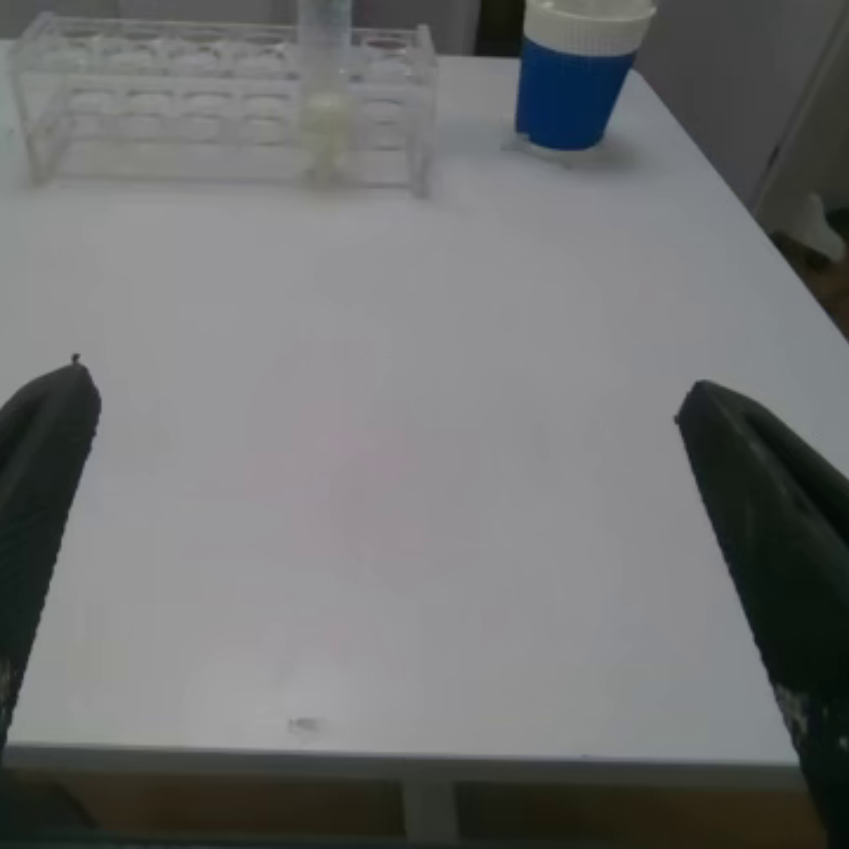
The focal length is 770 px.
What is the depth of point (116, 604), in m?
0.257
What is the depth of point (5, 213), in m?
0.436
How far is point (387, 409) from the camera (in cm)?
33.0
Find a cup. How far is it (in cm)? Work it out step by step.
Location: (583, 34)
Endpoints: (523, 69), (624, 77)
Size in pixels = √((624 - 523)² + (77 - 69)²) = 101 px
Real size ≈ 6.1 cm
Distance = focal length × real size / size in pixels = 770 × 6.1 / 101 = 46.5 cm
